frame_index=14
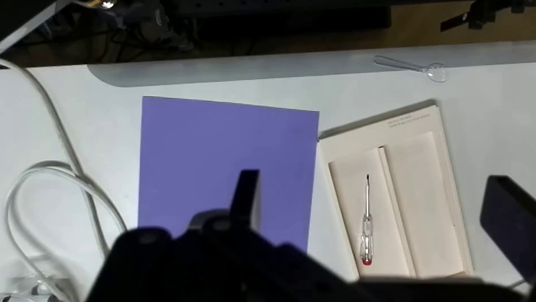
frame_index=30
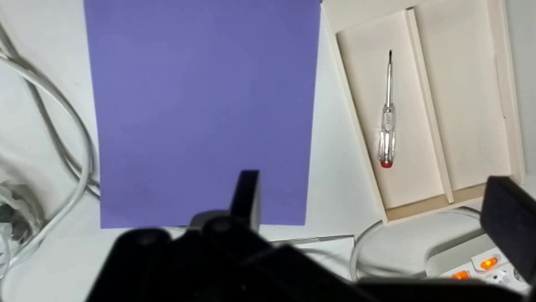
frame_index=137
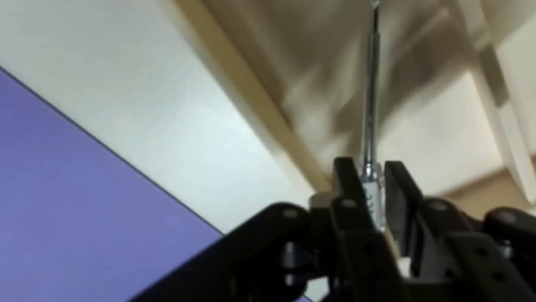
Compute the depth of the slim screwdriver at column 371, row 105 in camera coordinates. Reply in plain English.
The slim screwdriver at column 371, row 105 sits about 183 mm away.
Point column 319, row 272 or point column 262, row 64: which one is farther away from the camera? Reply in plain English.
That's point column 262, row 64.
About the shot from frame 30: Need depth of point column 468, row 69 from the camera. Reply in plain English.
Looks like 467 mm.
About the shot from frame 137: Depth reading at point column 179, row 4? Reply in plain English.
Looks like 161 mm.
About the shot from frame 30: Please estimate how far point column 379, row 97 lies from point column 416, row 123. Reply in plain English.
They're about 58 mm apart.
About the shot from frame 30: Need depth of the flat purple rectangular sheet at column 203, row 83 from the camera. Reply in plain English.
491 mm, roughly.
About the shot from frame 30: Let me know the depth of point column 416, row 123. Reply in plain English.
About 494 mm.
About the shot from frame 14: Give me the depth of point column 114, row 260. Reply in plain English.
Depth: 102 mm.
